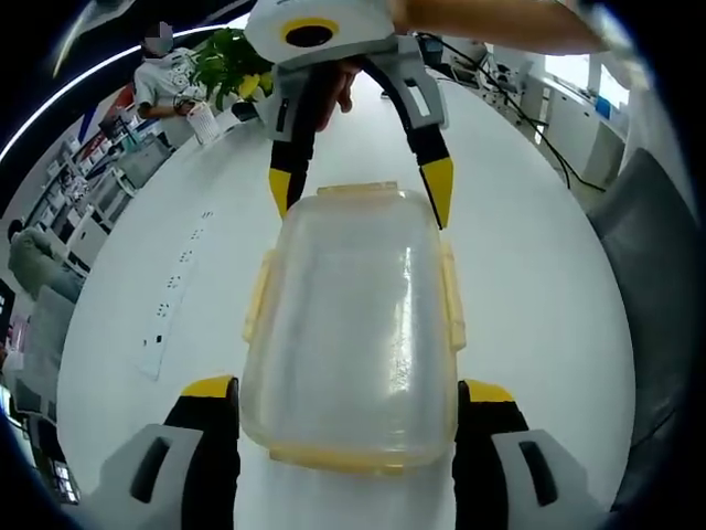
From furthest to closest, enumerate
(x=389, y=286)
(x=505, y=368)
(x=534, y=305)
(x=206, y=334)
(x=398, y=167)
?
(x=398, y=167) → (x=206, y=334) → (x=534, y=305) → (x=505, y=368) → (x=389, y=286)

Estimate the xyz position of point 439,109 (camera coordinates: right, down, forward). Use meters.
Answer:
(0.054, -0.098, 0.106)

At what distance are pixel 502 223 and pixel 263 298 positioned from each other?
0.252 meters

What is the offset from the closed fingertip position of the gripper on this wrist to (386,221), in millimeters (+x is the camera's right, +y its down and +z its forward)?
(25, -81, 10)

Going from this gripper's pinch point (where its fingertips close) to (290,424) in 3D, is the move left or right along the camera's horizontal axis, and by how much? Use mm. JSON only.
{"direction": "left", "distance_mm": 23}

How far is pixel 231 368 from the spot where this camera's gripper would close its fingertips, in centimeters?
12.6

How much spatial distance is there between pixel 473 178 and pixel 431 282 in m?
0.240

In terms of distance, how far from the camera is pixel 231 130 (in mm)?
594

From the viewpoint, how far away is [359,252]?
0.126m

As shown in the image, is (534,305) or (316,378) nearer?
(316,378)

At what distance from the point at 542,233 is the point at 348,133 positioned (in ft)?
1.208

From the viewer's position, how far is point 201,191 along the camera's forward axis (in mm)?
380

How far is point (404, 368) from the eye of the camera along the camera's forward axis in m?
0.092

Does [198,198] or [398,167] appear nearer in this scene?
[398,167]

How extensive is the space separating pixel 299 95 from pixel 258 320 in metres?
0.147

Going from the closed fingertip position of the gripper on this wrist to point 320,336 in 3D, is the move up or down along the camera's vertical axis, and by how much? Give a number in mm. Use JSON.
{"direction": "up", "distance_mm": 22}

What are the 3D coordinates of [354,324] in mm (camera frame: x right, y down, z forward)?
(3, 23, 105)

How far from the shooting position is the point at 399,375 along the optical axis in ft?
0.298

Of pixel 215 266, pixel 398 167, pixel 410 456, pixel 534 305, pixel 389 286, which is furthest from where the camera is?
pixel 398 167

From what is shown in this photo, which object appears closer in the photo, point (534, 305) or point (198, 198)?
point (534, 305)

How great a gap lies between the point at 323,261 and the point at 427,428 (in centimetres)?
9.7

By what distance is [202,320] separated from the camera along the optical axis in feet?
0.708

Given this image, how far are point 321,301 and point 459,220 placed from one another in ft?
0.631

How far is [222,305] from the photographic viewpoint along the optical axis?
222 millimetres

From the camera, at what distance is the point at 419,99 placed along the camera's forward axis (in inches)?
4.20

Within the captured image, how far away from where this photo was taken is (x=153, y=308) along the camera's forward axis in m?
0.240

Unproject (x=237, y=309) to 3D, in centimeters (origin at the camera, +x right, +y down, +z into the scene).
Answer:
(-11.2, 3.6, 21.6)
